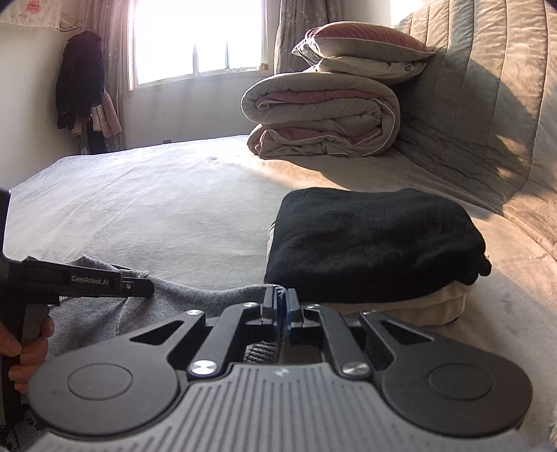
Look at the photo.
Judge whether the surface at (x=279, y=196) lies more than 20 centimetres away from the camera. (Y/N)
Y.
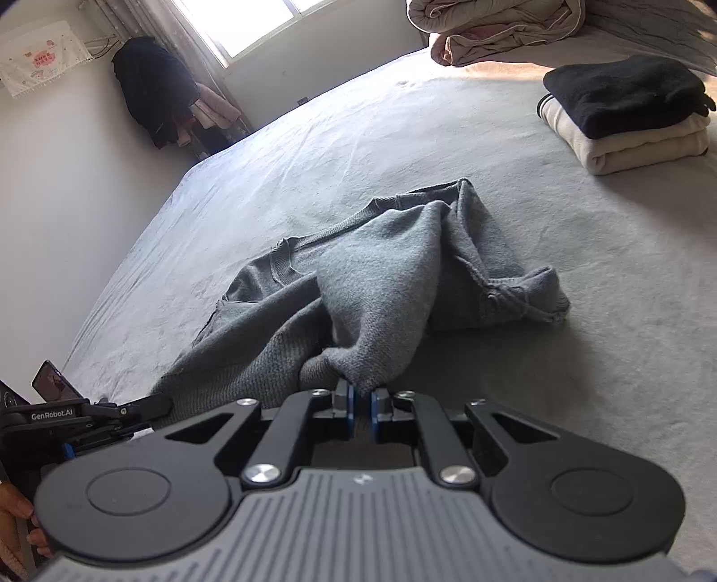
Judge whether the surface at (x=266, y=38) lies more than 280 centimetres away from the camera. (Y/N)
N.
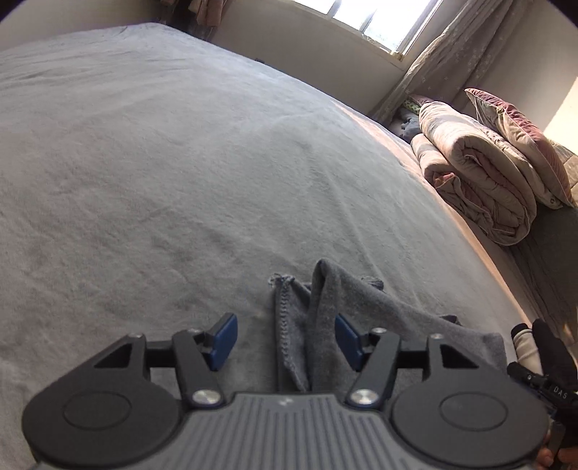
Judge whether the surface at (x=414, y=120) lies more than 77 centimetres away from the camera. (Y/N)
Y.
